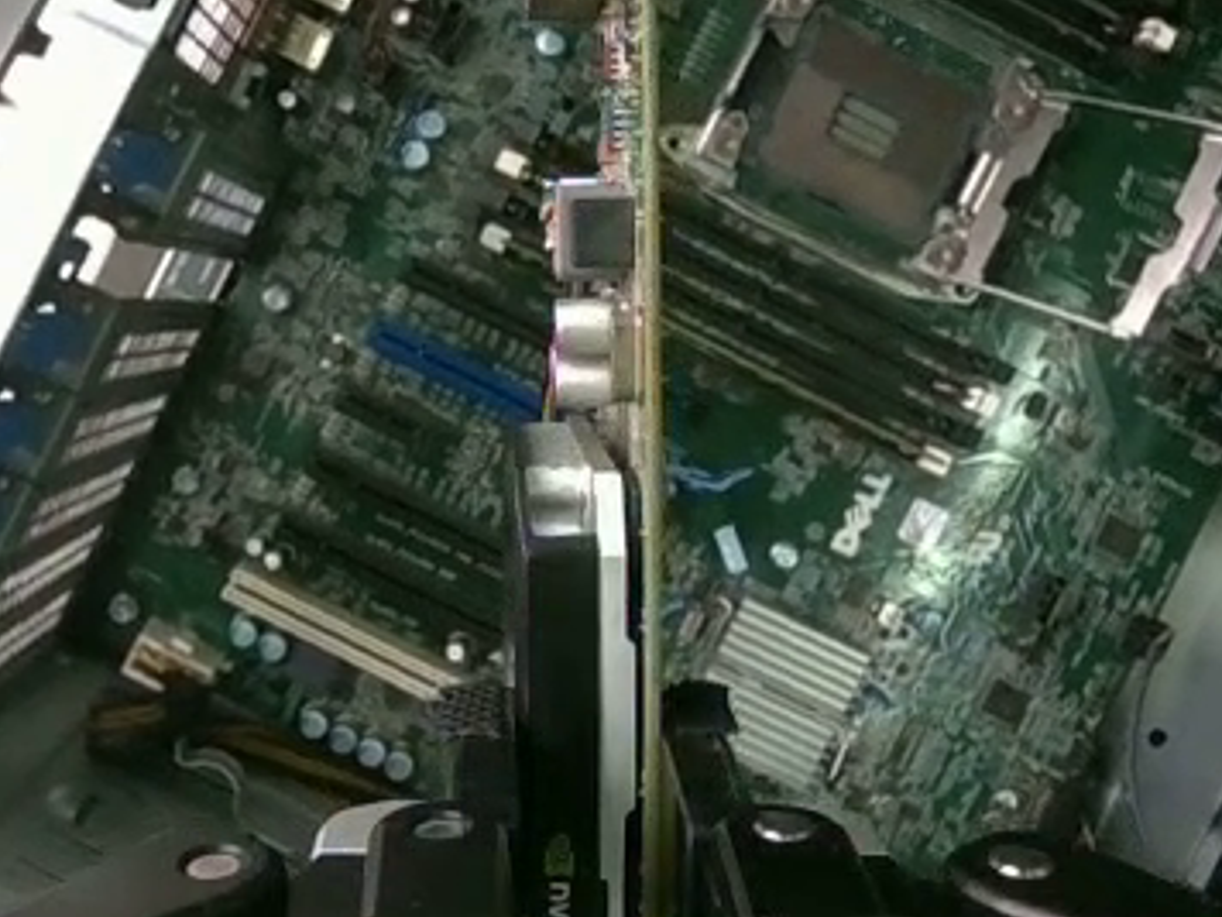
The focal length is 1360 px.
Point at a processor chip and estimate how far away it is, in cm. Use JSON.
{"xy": [870, 132], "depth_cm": 39.2}
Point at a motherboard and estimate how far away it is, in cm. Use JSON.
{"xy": [1007, 218], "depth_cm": 38.2}
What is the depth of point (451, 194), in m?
0.39
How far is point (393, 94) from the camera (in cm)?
39.1
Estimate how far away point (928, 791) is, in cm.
39.6
